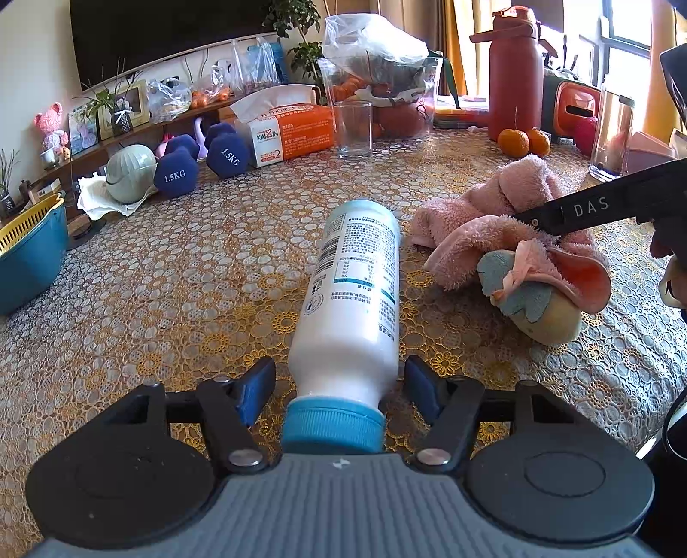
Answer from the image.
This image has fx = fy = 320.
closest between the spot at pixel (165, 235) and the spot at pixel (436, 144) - the spot at pixel (165, 235)
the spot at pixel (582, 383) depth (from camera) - 5.7 inches
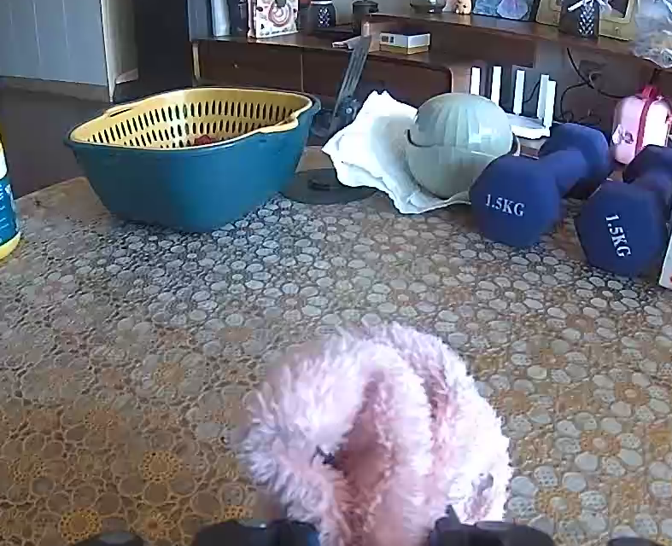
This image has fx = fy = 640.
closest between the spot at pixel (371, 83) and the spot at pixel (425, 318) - the spot at pixel (425, 318)
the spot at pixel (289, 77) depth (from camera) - 87.7 inches
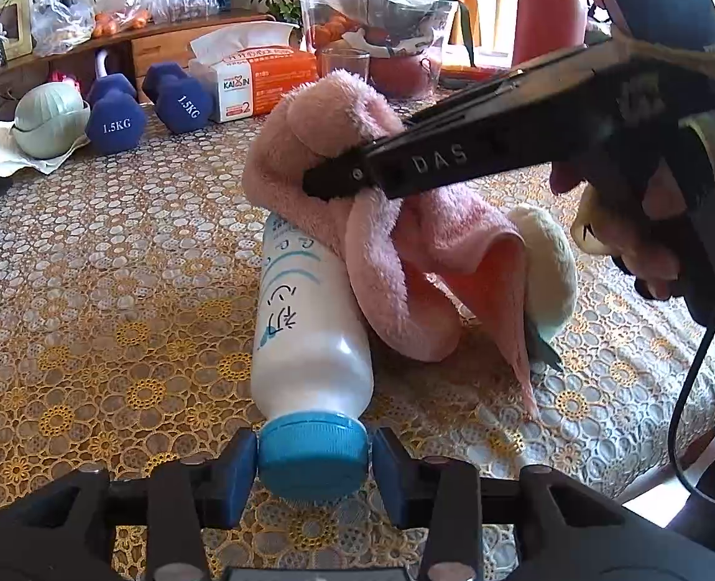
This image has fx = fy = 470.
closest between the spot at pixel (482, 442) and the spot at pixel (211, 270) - the spot at pixel (482, 442)
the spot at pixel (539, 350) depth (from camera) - 9.0 inches
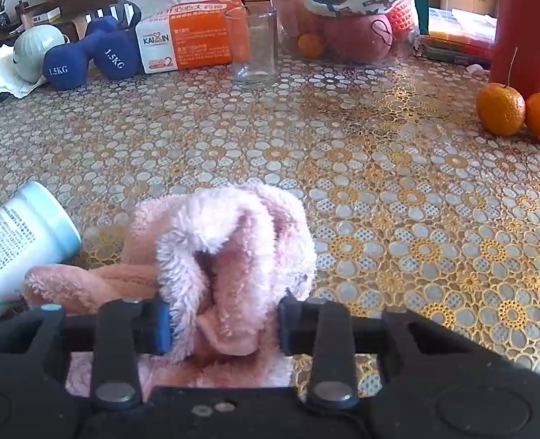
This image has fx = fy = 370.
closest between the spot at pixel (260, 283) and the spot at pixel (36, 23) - the spot at pixel (260, 283)
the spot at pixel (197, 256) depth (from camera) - 4.5 inches
